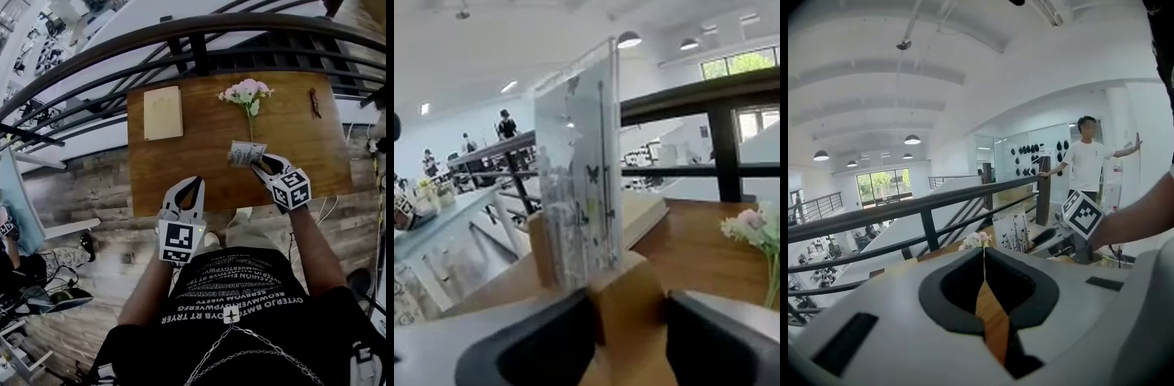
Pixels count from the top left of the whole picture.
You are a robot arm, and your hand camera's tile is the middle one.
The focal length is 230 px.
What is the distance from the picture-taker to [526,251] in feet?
5.746

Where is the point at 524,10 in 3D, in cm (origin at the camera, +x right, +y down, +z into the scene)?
(-147.6, -375.2, 410.3)

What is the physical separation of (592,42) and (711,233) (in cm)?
577.5

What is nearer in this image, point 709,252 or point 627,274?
point 627,274

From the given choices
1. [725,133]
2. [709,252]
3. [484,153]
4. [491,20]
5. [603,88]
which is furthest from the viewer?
[491,20]

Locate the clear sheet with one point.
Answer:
(578, 176)

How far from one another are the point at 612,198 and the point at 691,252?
14.64 inches

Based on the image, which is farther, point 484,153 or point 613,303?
point 484,153

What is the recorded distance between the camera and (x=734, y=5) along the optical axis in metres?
3.877

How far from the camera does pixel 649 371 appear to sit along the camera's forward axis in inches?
9.07

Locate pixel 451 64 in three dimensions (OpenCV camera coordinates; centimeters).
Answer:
(-305.6, -269.8, 448.0)

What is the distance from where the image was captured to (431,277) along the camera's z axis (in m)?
1.063

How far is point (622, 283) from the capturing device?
0.289ft

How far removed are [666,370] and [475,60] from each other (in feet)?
19.152

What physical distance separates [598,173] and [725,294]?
309 millimetres

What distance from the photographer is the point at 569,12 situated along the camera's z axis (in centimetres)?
444.2

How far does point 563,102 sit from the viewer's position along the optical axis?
0.102 metres

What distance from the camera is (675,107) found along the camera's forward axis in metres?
0.542
